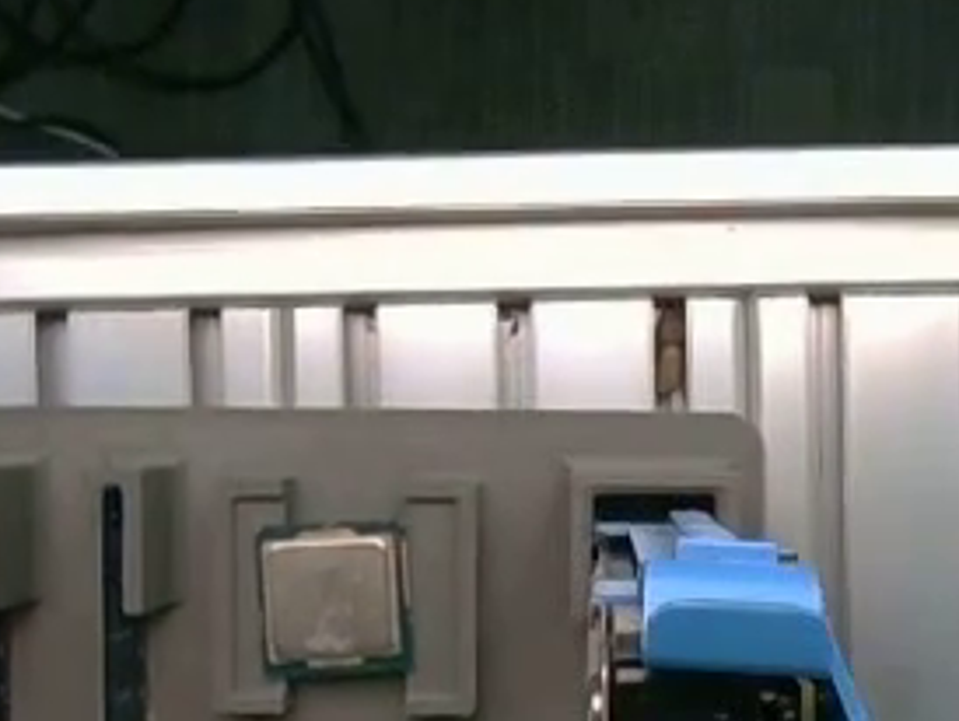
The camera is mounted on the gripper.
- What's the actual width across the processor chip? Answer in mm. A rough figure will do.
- Approx. 34mm
